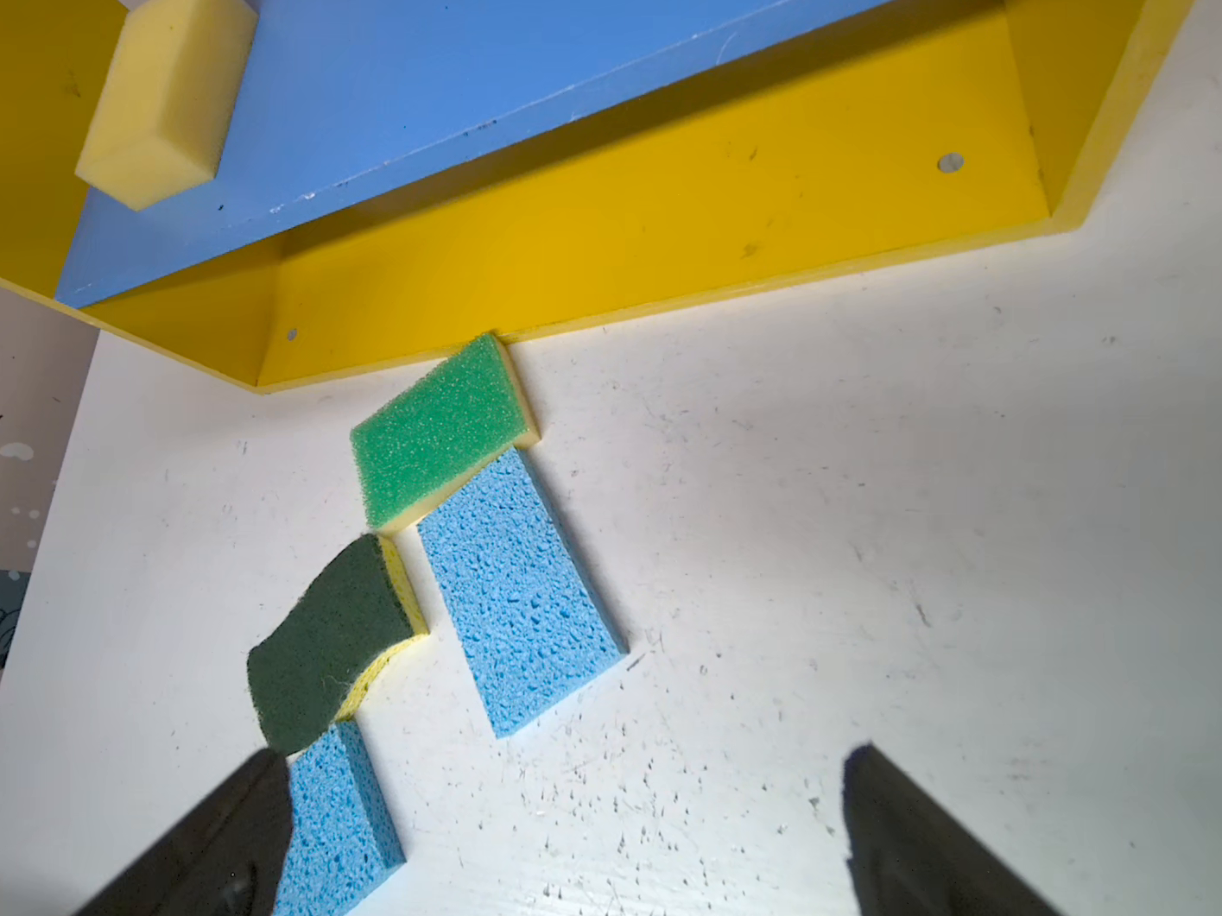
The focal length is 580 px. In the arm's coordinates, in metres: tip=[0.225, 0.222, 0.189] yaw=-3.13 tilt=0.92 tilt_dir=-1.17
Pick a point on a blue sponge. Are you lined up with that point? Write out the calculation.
Blue sponge: at (538, 641)
Spot straight below the gripper: (757, 713)
Offset right in the picture ≈ -0.098 m
Offset up in the picture ≈ 0.029 m
Picture right, in the arm's axes = (cos(yaw), sin(yaw)) = (cos(-3.13), sin(-3.13)) = (-1.000, -0.012)
Picture up, in the arm's axes = (-sin(yaw), cos(yaw)) = (0.012, -1.000)
Move = offset right × picture right + offset up × picture up = -0.098 × (-1.000, -0.012) + 0.029 × (0.012, -1.000) = (0.098, -0.028) m
New position = tip + move = (0.225, 0.222) + (0.098, -0.028) = (0.323, 0.194) m
Length of the move = √(0.098² + (-0.028)²) = 0.102 m
Lined up (within 0.02 m)? 0.102 ≥ 0.02, so no
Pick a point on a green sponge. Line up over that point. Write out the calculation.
Green sponge: at (440, 432)
Spot straight below the gripper: (757, 713)
Offset right in the picture ≈ -0.158 m
Offset up in the picture ≈ 0.140 m
Picture right, in the arm's axes = (cos(yaw), sin(yaw)) = (cos(-3.13), sin(-3.13)) = (-1.000, -0.012)
Picture up, in the arm's axes = (-sin(yaw), cos(yaw)) = (0.012, -1.000)
Move = offset right × picture right + offset up × picture up = -0.158 × (-1.000, -0.012) + 0.140 × (0.012, -1.000) = (0.160, -0.138) m
New position = tip + move = (0.225, 0.222) + (0.160, -0.138) = (0.385, 0.084) m
Length of the move = √(0.160² + (-0.138)²) = 0.211 m
Already lined up (within 0.02 m)? 0.211 ≥ 0.02, so no
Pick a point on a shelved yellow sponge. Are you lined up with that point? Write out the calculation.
Shelved yellow sponge: at (158, 126)
Spot straight below the gripper: (757, 713)
Offset right in the picture ≈ -0.205 m
Offset up in the picture ≈ 0.234 m
Picture right, in the arm's axes = (cos(yaw), sin(yaw)) = (cos(-3.13), sin(-3.13)) = (-1.000, -0.012)
Picture up, in the arm's axes = (-sin(yaw), cos(yaw)) = (0.012, -1.000)
Move = offset right × picture right + offset up × picture up = -0.205 × (-1.000, -0.012) + 0.234 × (0.012, -1.000) = (0.208, -0.232) m
New position = tip + move = (0.225, 0.222) + (0.208, -0.232) = (0.433, -0.010) m
Length of the move = √(0.208² + (-0.232)²) = 0.312 m
Lined up (within 0.02 m)? 0.312 ≥ 0.02, so no
